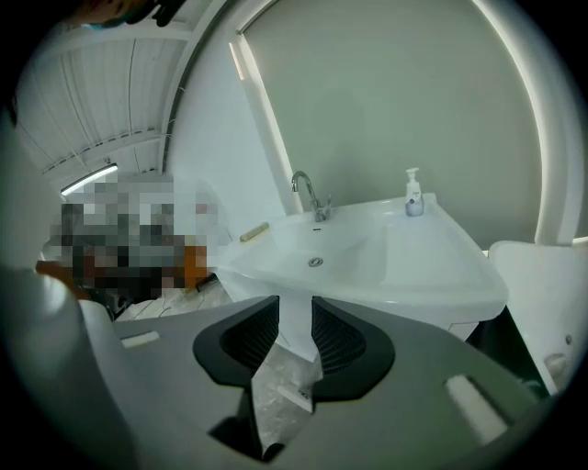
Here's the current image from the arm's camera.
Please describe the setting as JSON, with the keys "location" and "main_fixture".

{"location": "indoors", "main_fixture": "white sink"}

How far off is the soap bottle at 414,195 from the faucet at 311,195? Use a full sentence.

In the real scene, the faucet at 311,195 and the soap bottle at 414,195 are separated by 16.7 inches, point to point.

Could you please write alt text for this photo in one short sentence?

A wide-angle view from a gripper facing a white sink with a metal tap and a pump bottle.

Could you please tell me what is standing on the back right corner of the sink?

A pump bottle.

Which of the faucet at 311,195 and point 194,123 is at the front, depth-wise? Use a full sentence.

The nearer to the camera, of the faucet at 311,195 and point 194,123, is the faucet at 311,195.

